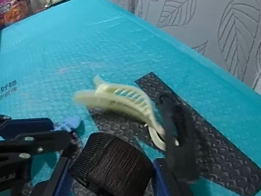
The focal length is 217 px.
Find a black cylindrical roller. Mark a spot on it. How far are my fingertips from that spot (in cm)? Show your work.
Where the fingertips would meet: pixel (113, 165), depth ≈ 12.9 cm
Black cylindrical roller: pixel (111, 170), depth ≈ 9.4 cm
Ahead = object depth - fingertip depth = 9.4 - 12.9 = -3.5 cm
Right of the fingertips ≈ -0.1 cm
Down from the fingertips ≈ -0.8 cm
Distance = √(ahead² + right² + down²) = √((-3.5)² + (-0.1)² + (-0.8)²) = 3.6 cm
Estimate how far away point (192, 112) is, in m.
0.188
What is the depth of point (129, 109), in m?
0.195
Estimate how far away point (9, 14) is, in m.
0.530
